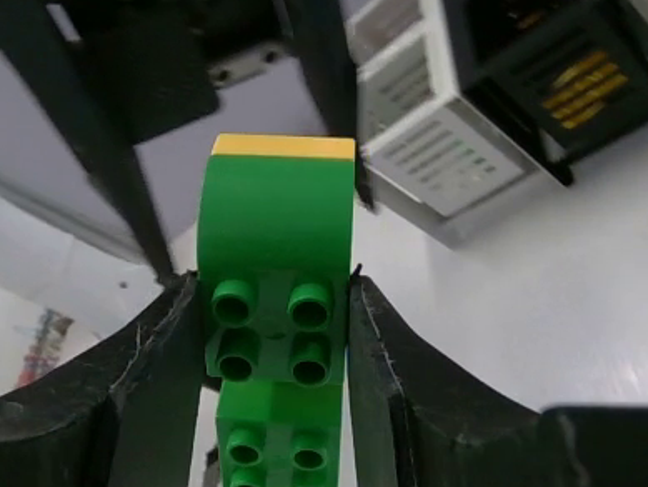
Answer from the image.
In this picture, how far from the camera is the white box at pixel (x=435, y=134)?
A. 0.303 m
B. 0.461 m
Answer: B.
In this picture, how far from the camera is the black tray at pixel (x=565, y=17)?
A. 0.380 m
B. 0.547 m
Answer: A.
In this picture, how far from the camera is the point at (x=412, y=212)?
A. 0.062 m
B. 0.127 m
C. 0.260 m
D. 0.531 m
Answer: D.
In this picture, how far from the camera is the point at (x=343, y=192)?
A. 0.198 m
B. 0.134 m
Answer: B.
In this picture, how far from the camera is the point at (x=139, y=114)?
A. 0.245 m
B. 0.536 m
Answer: A.
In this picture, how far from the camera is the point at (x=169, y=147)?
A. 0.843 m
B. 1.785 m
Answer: A.
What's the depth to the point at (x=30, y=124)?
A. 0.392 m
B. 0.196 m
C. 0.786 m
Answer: C.
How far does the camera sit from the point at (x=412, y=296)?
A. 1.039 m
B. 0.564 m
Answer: B.
